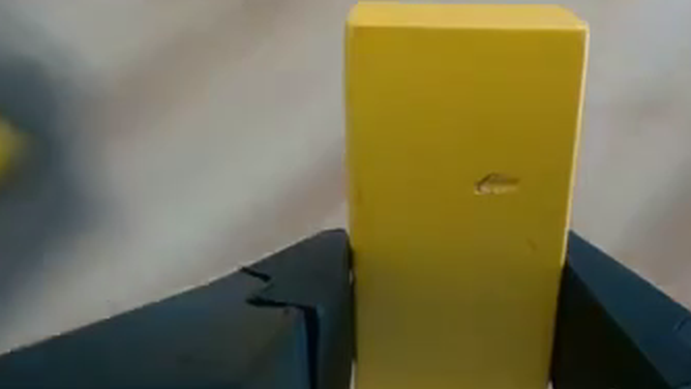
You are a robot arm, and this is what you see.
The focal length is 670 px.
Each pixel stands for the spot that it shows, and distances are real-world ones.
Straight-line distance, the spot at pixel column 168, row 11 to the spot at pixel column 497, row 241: 288 mm.
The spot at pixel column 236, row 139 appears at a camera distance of 317 mm.
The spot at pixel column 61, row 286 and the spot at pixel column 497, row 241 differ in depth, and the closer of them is the spot at pixel column 497, row 241.
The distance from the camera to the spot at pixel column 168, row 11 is 338 mm.
